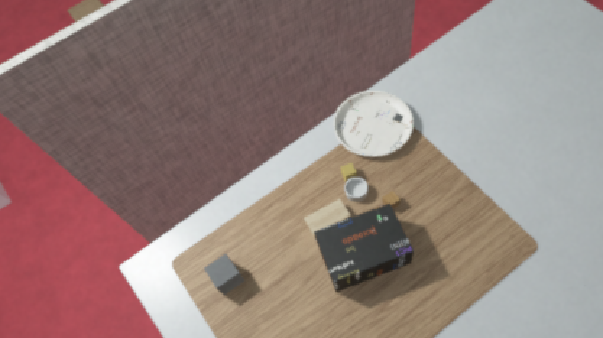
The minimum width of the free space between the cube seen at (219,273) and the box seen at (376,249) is 0.129 m.
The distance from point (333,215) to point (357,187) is 0.075 m.
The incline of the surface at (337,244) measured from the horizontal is 0°.
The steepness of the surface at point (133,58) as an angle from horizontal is 90°.
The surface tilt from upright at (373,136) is 90°.
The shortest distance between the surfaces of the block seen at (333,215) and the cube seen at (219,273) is 0.131 m.
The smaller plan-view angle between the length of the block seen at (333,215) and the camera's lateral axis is 28°.
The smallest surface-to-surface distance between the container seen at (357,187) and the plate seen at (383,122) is 0.047 m.
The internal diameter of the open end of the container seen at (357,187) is 0.036 m.
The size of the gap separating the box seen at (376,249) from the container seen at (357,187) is 0.046 m.
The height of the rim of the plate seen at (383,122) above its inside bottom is 0.014 m.
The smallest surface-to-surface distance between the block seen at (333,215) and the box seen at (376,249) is 0.009 m.
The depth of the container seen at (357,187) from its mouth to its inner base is 0.014 m.
